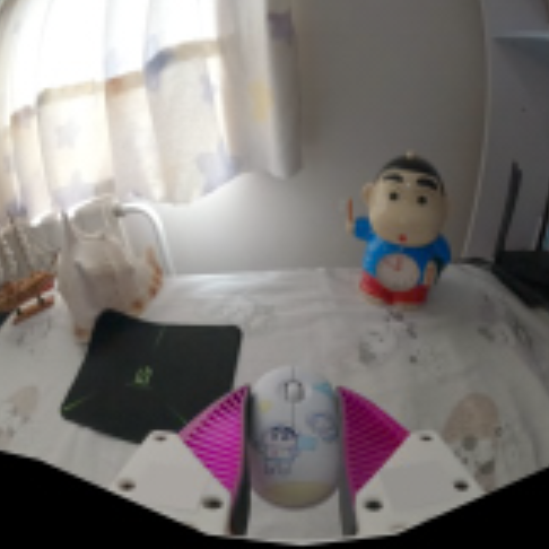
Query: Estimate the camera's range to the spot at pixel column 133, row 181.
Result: 60.5 centimeters
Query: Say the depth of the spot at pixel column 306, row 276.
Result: 51.5 centimeters
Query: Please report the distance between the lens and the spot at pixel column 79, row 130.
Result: 56.7 centimeters
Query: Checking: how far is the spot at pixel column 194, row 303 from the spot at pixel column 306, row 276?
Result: 19.7 centimeters
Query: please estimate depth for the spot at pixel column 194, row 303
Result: 47.9 centimeters
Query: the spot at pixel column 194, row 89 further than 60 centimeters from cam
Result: no
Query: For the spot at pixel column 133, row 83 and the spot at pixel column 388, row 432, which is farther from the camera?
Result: the spot at pixel column 133, row 83
